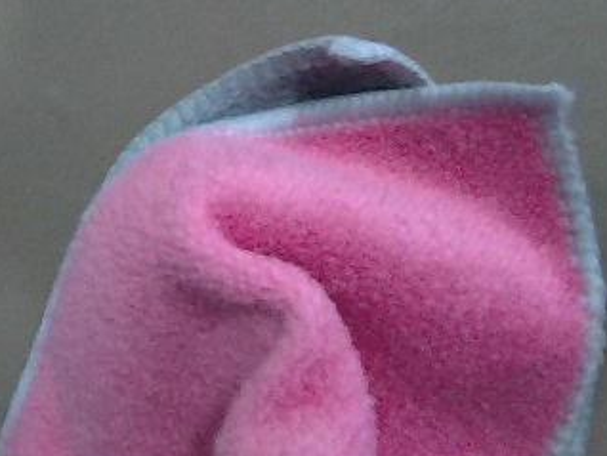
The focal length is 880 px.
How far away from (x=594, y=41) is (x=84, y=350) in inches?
4.40

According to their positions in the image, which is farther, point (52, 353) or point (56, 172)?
point (56, 172)

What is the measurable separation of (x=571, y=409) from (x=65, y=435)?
85mm

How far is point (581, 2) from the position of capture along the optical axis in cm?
17.2

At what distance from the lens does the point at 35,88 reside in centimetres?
18.3

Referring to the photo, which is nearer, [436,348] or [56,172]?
[436,348]

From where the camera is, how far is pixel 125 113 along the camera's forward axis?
0.182 meters

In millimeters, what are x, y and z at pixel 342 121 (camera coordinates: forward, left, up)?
(150, -7, 18)

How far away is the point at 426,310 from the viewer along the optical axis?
0.446 ft

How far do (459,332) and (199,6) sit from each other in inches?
3.33

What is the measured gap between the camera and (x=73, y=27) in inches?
7.06

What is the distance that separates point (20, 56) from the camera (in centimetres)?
18.1

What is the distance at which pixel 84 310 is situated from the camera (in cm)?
13.6

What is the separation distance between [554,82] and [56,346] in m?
0.106

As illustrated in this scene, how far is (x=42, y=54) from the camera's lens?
0.594ft

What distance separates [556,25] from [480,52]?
0.60 inches

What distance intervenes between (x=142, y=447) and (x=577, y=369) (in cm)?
7.3

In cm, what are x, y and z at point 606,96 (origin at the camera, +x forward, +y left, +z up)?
(17.5, -5.9, 2.6)

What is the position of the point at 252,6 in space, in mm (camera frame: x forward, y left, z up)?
(176, 10, 45)

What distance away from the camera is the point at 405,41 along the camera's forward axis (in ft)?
0.575
